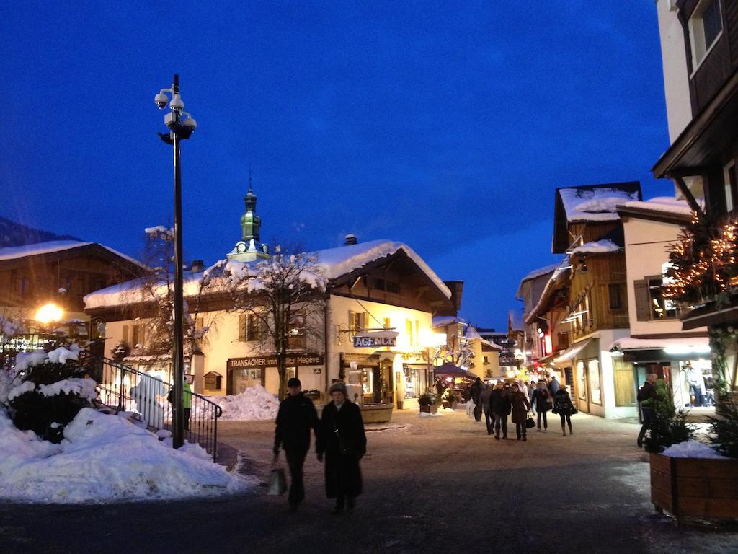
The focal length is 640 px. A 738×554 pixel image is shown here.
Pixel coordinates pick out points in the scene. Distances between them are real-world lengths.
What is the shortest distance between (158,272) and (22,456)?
74.5 ft

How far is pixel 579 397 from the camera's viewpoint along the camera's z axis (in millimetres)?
35250

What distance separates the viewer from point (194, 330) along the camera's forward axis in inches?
1315

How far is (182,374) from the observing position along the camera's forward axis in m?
12.2

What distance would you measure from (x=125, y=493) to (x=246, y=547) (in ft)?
11.9

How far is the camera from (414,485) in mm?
10656

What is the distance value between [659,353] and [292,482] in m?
21.4

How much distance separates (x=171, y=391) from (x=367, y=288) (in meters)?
23.4

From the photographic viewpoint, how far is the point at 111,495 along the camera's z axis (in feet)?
30.3

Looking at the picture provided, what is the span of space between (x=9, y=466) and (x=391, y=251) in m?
28.8

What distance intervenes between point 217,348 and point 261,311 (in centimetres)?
424

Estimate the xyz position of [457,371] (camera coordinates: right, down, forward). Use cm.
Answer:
(489, 525, 3559)

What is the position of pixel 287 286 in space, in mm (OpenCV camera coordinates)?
(-3993, 440, 31375)

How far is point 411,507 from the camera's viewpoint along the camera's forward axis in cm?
873

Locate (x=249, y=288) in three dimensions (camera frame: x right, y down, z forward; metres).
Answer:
(-5.81, 0.58, 31.33)

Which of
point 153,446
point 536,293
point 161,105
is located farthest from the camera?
point 536,293

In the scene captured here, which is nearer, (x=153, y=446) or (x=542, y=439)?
(x=153, y=446)

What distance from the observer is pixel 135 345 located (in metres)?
39.5

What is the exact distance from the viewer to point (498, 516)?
809cm

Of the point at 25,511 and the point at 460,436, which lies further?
the point at 460,436

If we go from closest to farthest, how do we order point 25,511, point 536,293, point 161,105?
point 25,511 → point 161,105 → point 536,293

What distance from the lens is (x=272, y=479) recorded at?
8.46m

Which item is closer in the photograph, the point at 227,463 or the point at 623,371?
the point at 227,463
